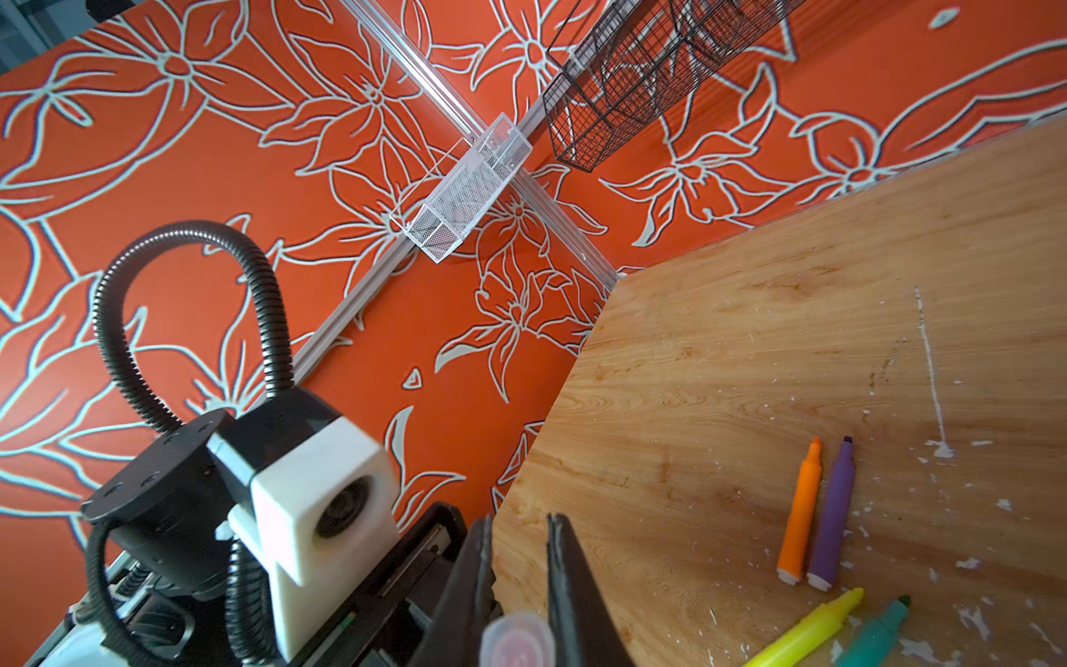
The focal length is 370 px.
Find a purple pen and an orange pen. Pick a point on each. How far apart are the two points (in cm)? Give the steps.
Purple pen: at (842, 473), depth: about 31.5 cm
Orange pen: at (794, 545), depth: about 30.5 cm
Offset across the image: about 7.0 cm
Depth offset = 31.5 - 30.5 = 1.0 cm
Straight-line distance = sqrt(offset across the image^2 + depth offset^2) = sqrt(7.0^2 + 1.0^2) = 7.1 cm
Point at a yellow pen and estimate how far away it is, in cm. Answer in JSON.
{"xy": [824, 621], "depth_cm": 26.5}
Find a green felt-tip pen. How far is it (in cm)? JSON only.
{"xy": [876, 642], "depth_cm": 24.3}
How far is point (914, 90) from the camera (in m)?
0.44
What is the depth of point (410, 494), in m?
0.66
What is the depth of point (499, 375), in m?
0.79
